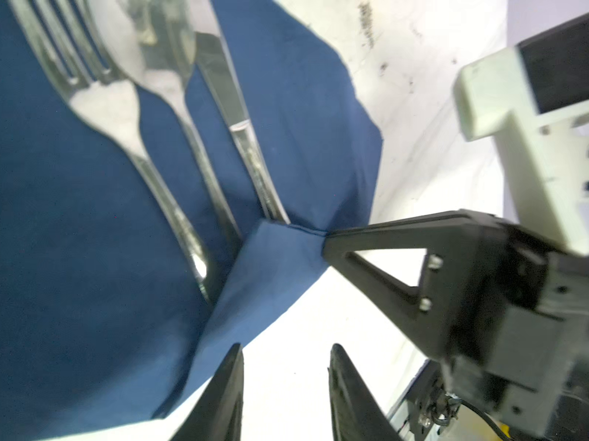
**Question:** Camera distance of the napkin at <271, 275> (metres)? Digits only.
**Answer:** 0.139

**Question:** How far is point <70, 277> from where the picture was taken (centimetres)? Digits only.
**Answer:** 9.0

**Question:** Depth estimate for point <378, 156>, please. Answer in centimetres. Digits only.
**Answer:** 20.1

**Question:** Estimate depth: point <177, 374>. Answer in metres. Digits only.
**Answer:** 0.118

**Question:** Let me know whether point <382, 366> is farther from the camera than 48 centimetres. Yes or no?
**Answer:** No

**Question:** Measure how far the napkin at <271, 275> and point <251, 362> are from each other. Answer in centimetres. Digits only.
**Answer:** 4.9

